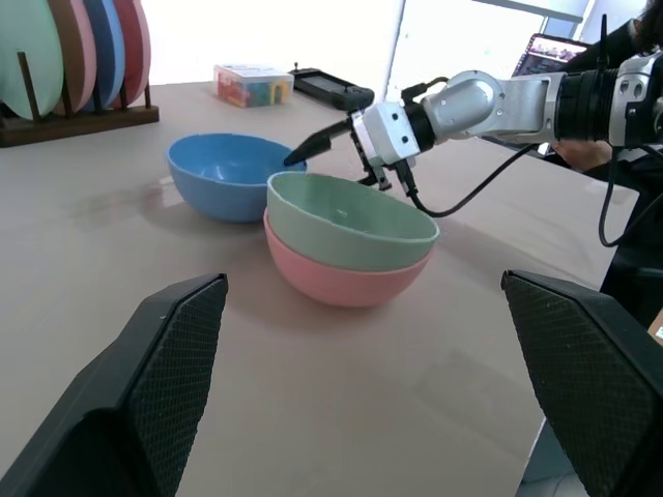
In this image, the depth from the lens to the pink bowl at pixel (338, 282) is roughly 27.3 centimeters.
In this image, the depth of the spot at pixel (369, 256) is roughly 26.1 centimeters.
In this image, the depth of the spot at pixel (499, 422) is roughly 24.9 centimeters.
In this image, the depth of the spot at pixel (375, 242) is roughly 25.5 centimeters.
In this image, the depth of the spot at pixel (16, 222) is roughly 34.4 centimeters.
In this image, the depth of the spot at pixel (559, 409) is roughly 8.0 centimeters.
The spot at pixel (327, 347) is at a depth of 27.6 centimeters.
